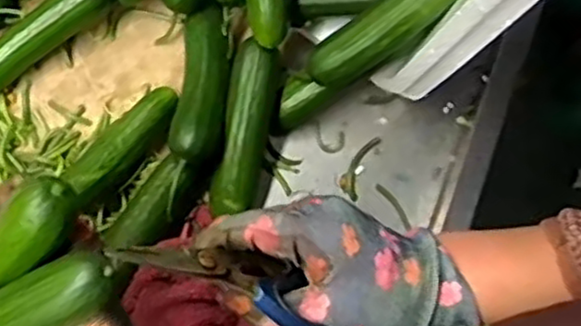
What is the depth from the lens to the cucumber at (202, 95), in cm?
48.7
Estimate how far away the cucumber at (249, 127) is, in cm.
49.3
